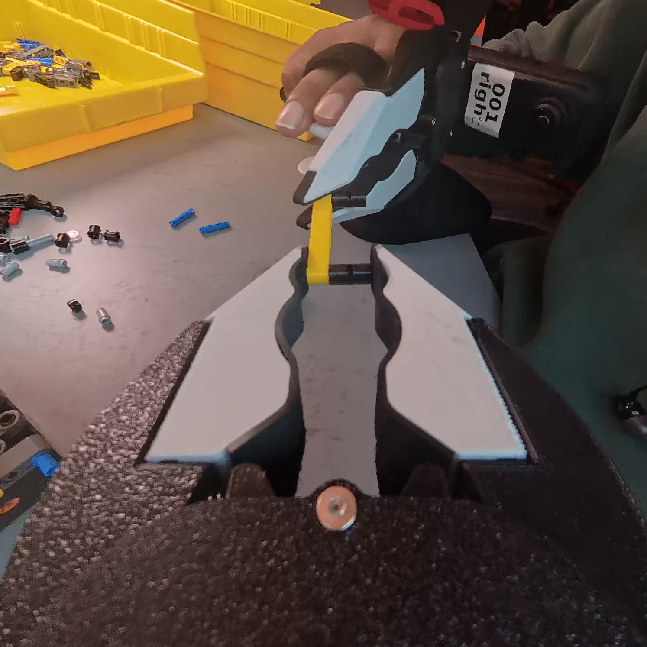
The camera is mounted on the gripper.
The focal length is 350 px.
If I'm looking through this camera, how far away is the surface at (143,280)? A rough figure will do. Depth: 24 cm.
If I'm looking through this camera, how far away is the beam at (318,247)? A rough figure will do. Depth: 13 cm.
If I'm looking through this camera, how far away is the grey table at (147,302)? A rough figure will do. Depth: 23 cm.
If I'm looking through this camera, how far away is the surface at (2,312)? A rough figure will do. Depth: 21 cm.
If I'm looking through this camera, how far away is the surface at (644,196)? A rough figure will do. Depth: 18 cm.
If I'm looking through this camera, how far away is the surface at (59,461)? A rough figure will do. Depth: 15 cm.
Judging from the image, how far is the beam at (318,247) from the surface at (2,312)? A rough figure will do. Around 20 cm.
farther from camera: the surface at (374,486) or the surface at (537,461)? The surface at (374,486) sits farther back.
